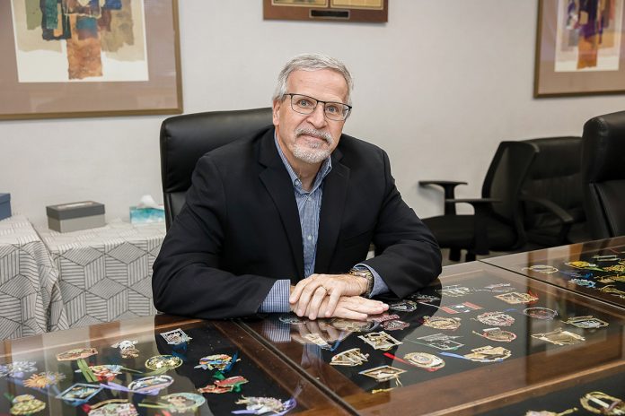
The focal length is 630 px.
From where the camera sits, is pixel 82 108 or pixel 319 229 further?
pixel 82 108

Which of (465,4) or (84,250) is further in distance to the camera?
(465,4)

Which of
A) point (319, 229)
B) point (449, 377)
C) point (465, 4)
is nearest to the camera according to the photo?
point (449, 377)

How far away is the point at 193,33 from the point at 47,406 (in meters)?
2.57

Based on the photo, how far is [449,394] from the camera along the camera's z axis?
1025 mm

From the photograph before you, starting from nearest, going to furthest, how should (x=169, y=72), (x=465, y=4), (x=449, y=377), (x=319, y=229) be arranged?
(x=449, y=377) → (x=319, y=229) → (x=169, y=72) → (x=465, y=4)

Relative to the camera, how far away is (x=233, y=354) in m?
1.21

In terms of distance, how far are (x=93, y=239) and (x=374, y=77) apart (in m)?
1.89

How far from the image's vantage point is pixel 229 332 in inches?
52.8

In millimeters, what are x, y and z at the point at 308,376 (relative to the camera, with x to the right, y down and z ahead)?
(-7, 295, 1104)

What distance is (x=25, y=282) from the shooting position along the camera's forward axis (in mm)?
2480

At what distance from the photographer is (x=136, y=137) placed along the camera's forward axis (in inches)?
127

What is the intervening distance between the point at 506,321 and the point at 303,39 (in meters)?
2.49

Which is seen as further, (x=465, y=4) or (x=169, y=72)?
(x=465, y=4)

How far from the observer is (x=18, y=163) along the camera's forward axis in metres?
3.01

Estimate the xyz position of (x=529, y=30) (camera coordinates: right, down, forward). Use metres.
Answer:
(1.43, -1.18, 4.15)

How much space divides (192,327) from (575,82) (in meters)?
3.79

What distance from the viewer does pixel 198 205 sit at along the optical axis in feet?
5.78

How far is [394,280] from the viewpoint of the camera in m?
1.58

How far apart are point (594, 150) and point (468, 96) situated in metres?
1.75

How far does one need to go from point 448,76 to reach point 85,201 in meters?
2.29

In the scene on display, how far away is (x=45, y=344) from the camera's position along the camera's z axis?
1273 millimetres

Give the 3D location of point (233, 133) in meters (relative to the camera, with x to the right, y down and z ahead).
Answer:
(-0.27, -0.26, 2.14)
